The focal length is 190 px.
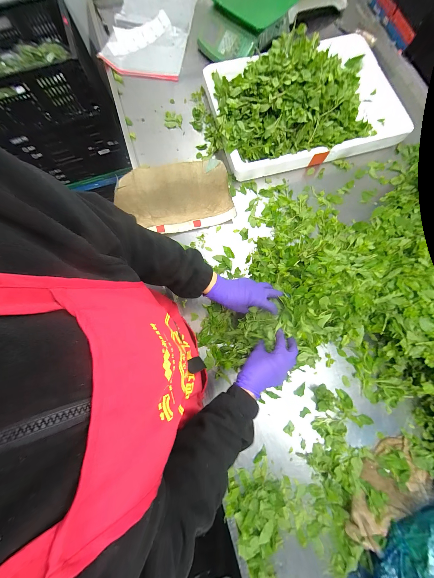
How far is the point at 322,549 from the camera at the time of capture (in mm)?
438

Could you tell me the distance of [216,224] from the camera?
61.7 cm

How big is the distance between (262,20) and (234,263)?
3.503 ft

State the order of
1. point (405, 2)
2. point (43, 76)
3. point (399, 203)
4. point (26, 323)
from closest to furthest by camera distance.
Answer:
point (26, 323) < point (399, 203) < point (43, 76) < point (405, 2)

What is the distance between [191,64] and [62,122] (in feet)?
1.96

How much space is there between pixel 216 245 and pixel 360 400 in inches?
22.84

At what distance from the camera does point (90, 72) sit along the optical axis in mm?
856

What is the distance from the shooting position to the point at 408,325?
45.3 centimetres

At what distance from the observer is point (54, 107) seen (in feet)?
2.59

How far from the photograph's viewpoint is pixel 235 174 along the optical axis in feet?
2.02

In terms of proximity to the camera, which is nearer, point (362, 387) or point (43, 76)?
point (362, 387)

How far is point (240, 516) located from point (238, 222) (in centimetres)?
75.7

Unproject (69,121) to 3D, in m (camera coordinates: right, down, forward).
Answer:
(-0.639, -0.728, 0.842)

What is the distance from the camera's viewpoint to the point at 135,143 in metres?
0.69

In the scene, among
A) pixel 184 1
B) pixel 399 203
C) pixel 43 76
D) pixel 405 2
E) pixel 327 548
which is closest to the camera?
pixel 327 548

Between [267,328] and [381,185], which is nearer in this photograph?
[267,328]

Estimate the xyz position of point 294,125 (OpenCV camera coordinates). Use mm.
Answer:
(233, -491, 584)

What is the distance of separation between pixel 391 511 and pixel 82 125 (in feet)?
5.32

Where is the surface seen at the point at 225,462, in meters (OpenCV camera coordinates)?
(0.013, 0.275, 0.308)

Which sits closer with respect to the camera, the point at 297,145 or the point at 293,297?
the point at 293,297

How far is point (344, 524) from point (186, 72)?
59.15 inches

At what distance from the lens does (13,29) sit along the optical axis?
767 millimetres

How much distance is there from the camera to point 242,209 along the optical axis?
24.97 inches
